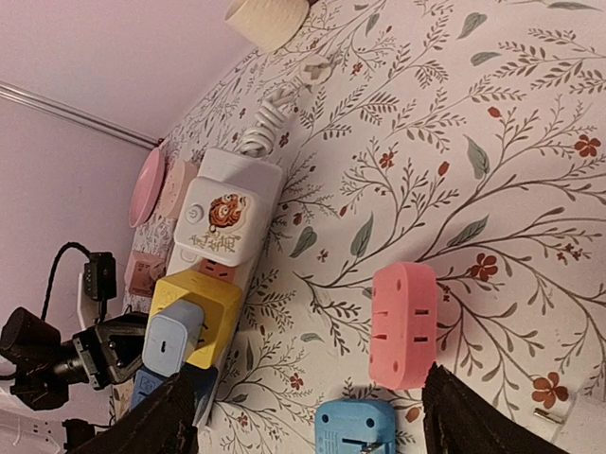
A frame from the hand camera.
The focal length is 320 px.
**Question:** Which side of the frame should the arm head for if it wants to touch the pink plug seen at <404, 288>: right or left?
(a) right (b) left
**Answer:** (a) right

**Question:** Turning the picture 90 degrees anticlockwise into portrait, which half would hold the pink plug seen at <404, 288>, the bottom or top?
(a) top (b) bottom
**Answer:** (a) top

